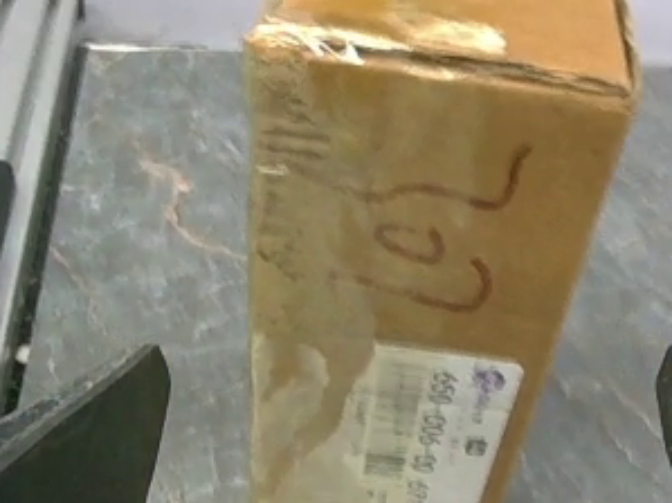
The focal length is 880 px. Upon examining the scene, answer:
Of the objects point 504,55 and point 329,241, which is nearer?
point 504,55

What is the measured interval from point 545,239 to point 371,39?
2.14 inches

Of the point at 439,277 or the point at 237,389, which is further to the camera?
the point at 237,389

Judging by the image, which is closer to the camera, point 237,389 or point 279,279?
point 279,279

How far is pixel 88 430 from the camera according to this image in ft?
0.397

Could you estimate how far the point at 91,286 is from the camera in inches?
17.00

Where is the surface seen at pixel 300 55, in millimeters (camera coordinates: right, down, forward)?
(-6, -36, 161)

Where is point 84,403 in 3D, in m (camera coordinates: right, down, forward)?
(-0.033, 0.020, 0.121)

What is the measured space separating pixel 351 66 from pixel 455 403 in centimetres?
9.3

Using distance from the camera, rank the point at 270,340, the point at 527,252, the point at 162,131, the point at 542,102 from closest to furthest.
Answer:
the point at 542,102
the point at 527,252
the point at 270,340
the point at 162,131

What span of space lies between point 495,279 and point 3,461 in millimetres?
113

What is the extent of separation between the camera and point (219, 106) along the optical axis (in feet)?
1.821

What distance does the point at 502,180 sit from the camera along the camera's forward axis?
0.170m

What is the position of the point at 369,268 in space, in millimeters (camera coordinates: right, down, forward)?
(8, 4, 190)

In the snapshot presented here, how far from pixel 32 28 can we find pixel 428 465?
1.580ft

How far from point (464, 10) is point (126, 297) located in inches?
11.54

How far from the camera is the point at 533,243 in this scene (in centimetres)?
17.9

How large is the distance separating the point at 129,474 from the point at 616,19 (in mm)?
128

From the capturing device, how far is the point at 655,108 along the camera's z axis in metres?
0.602

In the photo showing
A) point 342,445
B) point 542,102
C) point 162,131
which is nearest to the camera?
point 542,102

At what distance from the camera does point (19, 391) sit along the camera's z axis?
0.393 m

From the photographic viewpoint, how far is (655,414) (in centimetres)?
39.7

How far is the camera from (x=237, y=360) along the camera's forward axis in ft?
1.327
